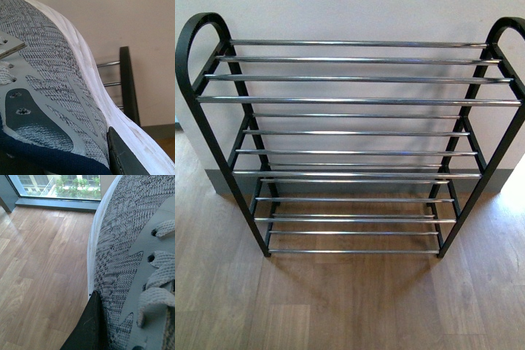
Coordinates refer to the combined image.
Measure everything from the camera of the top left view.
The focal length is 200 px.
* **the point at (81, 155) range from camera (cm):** 6.5
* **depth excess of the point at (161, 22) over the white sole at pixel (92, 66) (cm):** 25.2
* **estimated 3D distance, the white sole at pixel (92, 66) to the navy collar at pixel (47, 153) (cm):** 9.2
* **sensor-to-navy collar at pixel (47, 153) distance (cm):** 6.2
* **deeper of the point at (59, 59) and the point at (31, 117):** point at (59, 59)
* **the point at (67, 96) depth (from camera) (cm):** 8.7
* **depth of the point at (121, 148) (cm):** 7.7
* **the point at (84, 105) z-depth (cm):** 8.9
